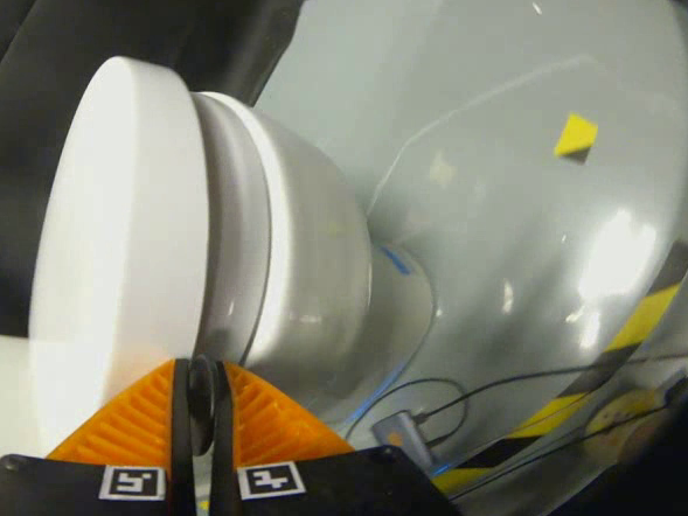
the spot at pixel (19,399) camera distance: 11.4 inches.
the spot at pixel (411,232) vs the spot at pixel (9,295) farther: The spot at pixel (9,295).
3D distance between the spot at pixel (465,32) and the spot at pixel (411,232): 11.3 inches.
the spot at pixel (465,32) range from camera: 14.9 inches.
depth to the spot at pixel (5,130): 17.5 inches.
